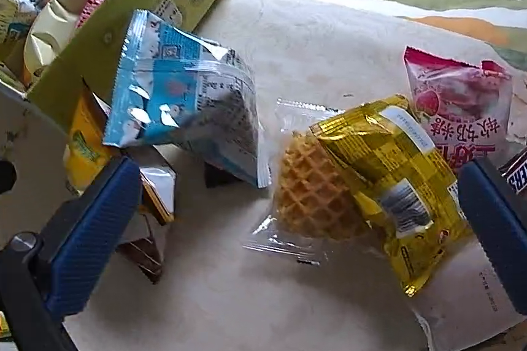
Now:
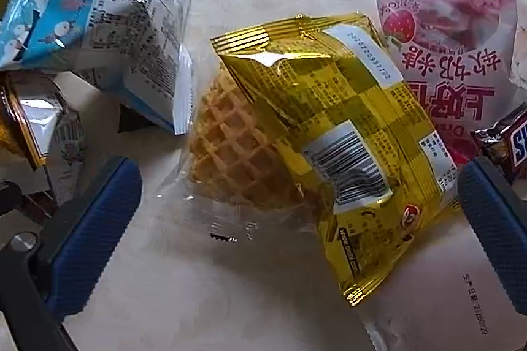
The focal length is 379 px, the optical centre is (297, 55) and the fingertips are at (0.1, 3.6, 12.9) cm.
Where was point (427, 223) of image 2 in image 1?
[453, 240]
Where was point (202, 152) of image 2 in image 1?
[289, 201]
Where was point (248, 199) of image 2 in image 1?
[326, 233]
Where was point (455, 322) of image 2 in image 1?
[476, 305]
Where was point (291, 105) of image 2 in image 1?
[369, 171]
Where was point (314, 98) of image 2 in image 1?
[383, 165]
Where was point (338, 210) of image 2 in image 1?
[399, 235]
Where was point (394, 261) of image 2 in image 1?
[431, 267]
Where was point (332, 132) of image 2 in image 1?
[396, 187]
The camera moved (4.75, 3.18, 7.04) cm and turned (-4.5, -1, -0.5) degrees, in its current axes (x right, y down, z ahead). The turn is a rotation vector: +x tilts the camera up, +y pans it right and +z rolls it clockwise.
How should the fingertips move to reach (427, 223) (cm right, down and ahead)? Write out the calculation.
Match in image 1: (453, 240)
Lens distortion: too large to triangulate
Depth by eye ≈ 14.2 cm
Right of the camera ≈ 5.5 cm
Down from the camera ≈ 7.1 cm
Offset = (right, down, depth) − fingertips = (5.5, 7.1, 14.2) − (0.1, 3.6, 12.9) = (5.4, 3.5, 1.3) cm
If I closed now, would that point be between the fingertips? no
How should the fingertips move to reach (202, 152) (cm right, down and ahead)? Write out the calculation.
Match in image 1: (289, 201)
Lens distortion: small
Corrected for the turn = (289, 201) rotated by (4.5, 1, 0.5) degrees = (295, 168)
Parallax in x = 295 − 202 = 93 px
Pixels from centre = 295 − 297 = -2 px
Depth = (focal length × move right − pixels from centre × move ahead) / parallax = (379 × 4.75 − (-2) × 7.04) / 93 = (1800.25 − (-14.08)) / 93 = 1814.33 / 93 = 19.5 cm
Right of the camera ≈ -5.1 cm
Down from the camera ≈ 5.2 cm
Offset = (right, down, depth) − fingertips = (-5.1, 5.2, 19.5) − (0.1, 3.6, 12.9) = (-5.2, 1.6, 6.6) cm
If I closed now, would that point be between the fingertips? no
